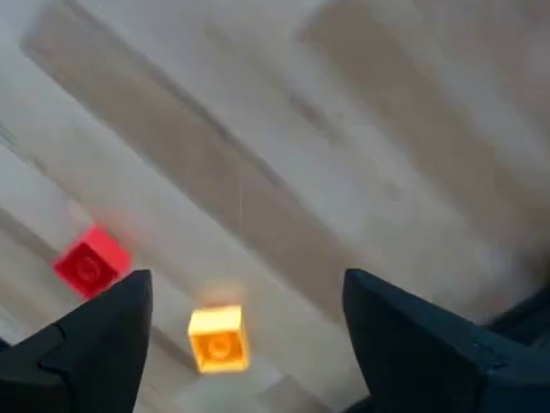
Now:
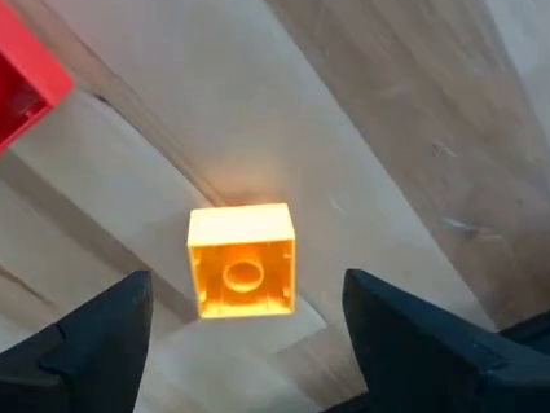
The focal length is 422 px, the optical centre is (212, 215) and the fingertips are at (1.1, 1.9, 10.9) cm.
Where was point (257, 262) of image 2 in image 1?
[225, 341]
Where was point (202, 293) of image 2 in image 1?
[198, 357]
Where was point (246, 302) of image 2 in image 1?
[223, 362]
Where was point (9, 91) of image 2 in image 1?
[104, 269]
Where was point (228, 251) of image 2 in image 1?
[210, 336]
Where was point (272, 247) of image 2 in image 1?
[231, 334]
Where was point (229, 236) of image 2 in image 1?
[211, 325]
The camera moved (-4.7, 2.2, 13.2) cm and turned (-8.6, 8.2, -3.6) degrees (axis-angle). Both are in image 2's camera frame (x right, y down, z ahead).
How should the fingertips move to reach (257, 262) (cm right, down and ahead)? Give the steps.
Match in image 1: (225, 341)
Lens distortion: small
Without the rotation = (225, 341) rotated by (8.6, -8.2, 3.6) degrees = (159, 274)
Shift in x = 159 − 257 = -98 px
Pixels from centre = 159 − 212 = -53 px
Depth = (focal length × move right − pixels from centre × move ahead) ÷ shift = (422 × (-4.7) − (-53) × 13.2) ÷ (-98) = (-1983.4 − (-699.6)) ÷ (-98) = -1283.8 ÷ (-98) = 13.1 cm
Right of the camera = (x − centre x) × depth ÷ focal length = (257 − 212) × 13.1 ÷ 422 = 1.4 cm
Down from the camera = (y − centre y) × depth ÷ focal length = (262 − 215) × 13.1 ÷ 422 = 1.5 cm
From the fingertips = (right, down, depth) − fingertips = (1.4, 1.5, 13.1) − (1.1, 1.9, 10.9) = (0.3, -0.4, 2.2) cm
Between the fingers? no
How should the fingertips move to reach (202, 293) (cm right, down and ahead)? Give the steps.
Match in image 1: (198, 357)
Lens distortion: small
Without the rotation = (198, 357) rotated by (8.6, -8.2, 3.6) degrees = (132, 288)
Shift in x = 132 − 202 = -70 px
Pixels from centre = 132 − 212 = -80 px
Depth = (focal length × move right − pixels from centre × move ahead) ÷ shift = (422 × (-4.7) − (-80) × 13.2) ÷ (-70) = (-1983.4 − (-1056)) ÷ (-70) = -927.4 ÷ (-70) = 13.2 cm
Right of the camera = (x − centre x) × depth ÷ focal length = (202 − 212) × 13.2 ÷ 422 = -0.3 cm
Down from the camera = (y − centre y) × depth ÷ focal length = (293 − 215) × 13.2 ÷ 422 = 2.4 cm
From the fingertips = (right, down, depth) − fingertips = (-0.3, 2.4, 13.2) − (1.1, 1.9, 10.9) = (-1.4, 0.5, 2.3) cm
Between the fingers? no
